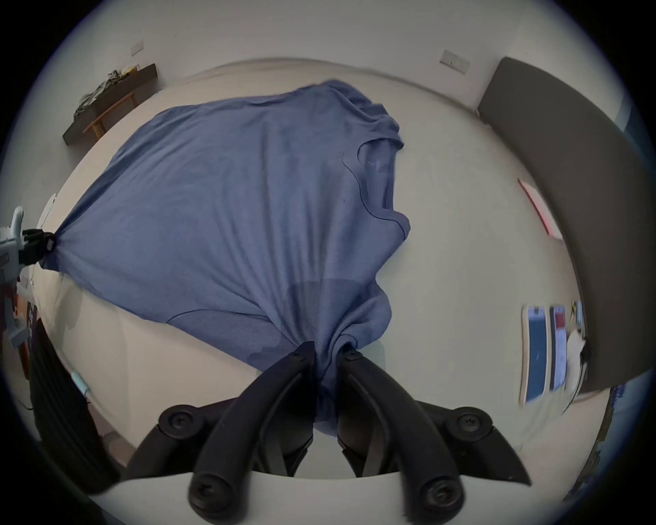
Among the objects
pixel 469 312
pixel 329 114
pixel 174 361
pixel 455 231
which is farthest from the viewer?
pixel 329 114

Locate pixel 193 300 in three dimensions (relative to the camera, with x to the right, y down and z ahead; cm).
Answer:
(-12.8, 3.6, 15.4)

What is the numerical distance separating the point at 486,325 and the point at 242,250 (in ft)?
0.941

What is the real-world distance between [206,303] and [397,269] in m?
0.191

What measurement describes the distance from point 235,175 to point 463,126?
0.737 metres

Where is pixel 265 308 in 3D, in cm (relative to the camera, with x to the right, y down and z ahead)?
(-5.2, 3.8, 15.3)

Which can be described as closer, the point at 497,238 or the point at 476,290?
the point at 476,290

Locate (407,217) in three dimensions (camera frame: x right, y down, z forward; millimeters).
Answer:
(95, -55, 218)

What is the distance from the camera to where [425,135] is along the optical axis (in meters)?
0.345

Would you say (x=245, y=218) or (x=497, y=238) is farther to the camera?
(x=497, y=238)

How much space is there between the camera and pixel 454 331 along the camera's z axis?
169mm

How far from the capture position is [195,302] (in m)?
0.154

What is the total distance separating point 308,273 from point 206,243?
11.6cm

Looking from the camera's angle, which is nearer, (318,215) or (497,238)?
(318,215)

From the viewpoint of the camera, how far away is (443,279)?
0.193m

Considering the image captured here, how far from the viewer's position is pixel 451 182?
27.3 centimetres

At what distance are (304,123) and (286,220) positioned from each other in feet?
0.722

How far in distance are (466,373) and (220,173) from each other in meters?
0.391

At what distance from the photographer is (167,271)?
162mm

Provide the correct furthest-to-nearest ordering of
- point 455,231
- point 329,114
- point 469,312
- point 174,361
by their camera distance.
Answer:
point 329,114
point 455,231
point 469,312
point 174,361

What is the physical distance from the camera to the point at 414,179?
0.258 metres

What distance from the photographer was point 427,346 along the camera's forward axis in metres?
0.161

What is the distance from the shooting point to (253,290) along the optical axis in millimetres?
161
